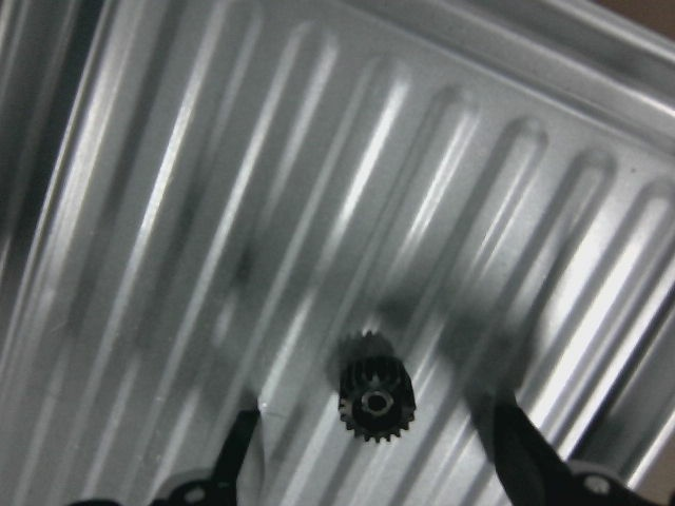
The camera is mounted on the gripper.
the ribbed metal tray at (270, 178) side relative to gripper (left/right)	Left.
